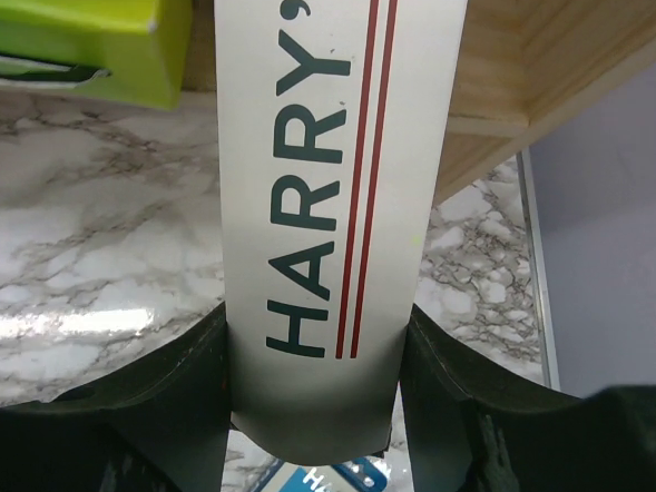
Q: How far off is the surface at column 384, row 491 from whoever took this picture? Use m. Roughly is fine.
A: I'd say 0.38m.
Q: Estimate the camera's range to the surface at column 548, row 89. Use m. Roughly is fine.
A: That's 0.21m.
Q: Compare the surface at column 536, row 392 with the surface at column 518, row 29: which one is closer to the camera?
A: Should be the surface at column 536, row 392.
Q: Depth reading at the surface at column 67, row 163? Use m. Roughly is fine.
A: 0.38m or so.
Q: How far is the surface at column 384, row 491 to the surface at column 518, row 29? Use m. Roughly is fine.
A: I get 0.37m.
